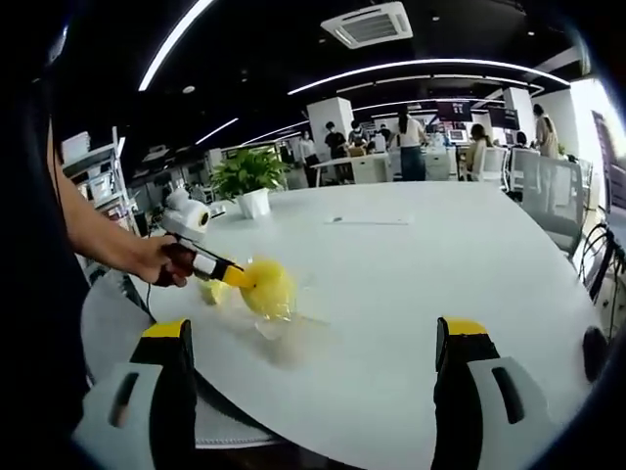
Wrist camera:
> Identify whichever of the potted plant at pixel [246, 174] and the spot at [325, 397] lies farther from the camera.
potted plant at pixel [246, 174]
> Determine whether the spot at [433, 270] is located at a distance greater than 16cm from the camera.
yes
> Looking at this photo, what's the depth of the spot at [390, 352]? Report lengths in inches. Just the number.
8.5
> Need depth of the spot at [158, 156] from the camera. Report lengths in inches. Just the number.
167.1
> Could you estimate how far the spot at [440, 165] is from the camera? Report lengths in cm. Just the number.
243.9
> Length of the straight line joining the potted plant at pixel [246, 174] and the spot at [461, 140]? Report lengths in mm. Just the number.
3108
